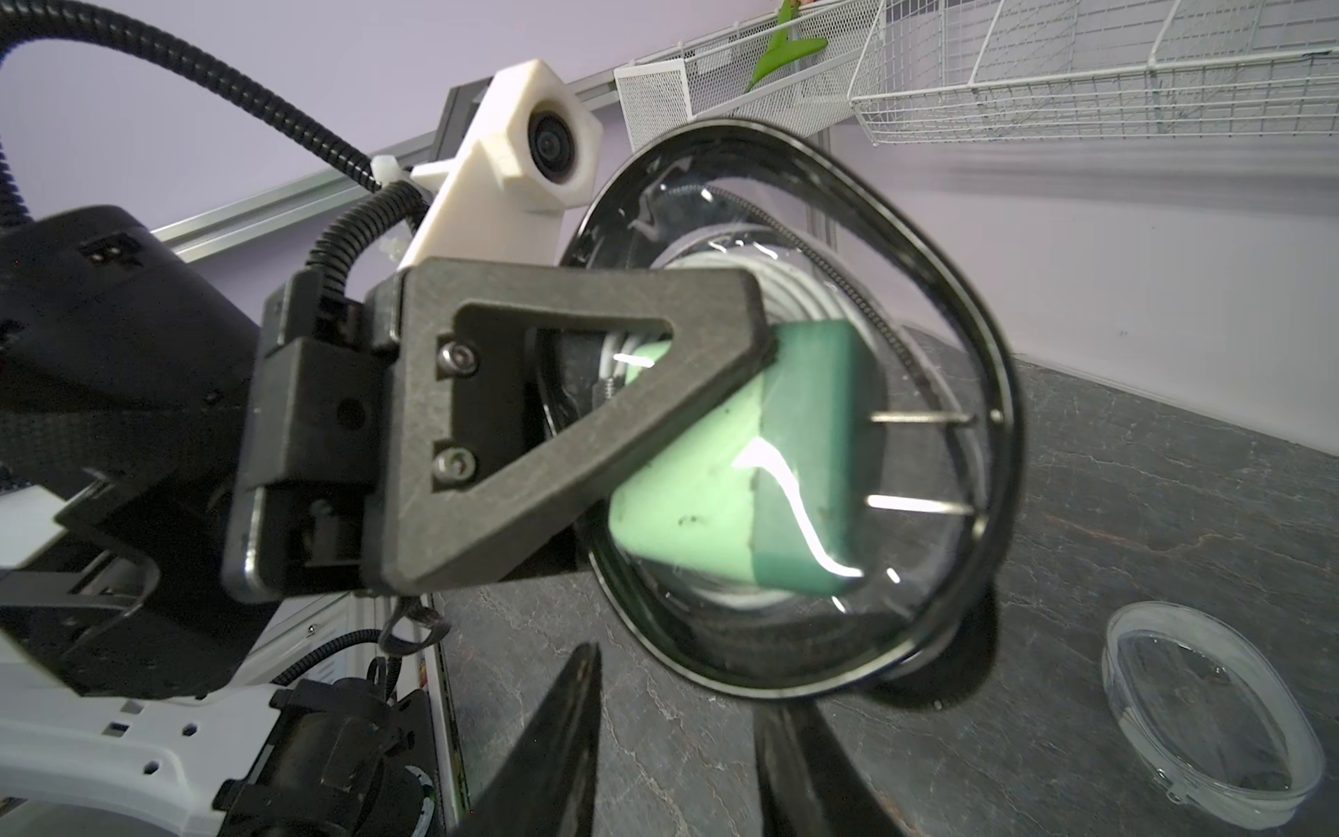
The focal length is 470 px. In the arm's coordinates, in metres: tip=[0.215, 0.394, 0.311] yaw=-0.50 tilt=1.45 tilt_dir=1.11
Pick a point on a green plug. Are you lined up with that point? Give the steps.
Green plug: at (747, 471)
Going straight down, the gripper lands at: (675, 674)
Offset right in the image: about 0.023 m
Offset up in the image: about 0.008 m
Image right, in the arm's axes = (cos(yaw), sin(yaw)) = (cos(-0.50), sin(-0.50)) = (0.878, -0.479)
Image up, in the arm's axes = (-sin(yaw), cos(yaw)) = (0.479, 0.878)
Move = offset right * image right + offset up * image up = 0.023 * (0.878, -0.479) + 0.008 * (0.479, 0.878) = (0.024, -0.004) m
Goal = tip + move = (0.215, 0.394) + (0.024, -0.004) = (0.239, 0.390) m
Length of the move = sqrt(0.024^2 + (-0.004)^2) = 0.024 m
Lined up (within 0.02 m)? 0.024 >= 0.02, so no
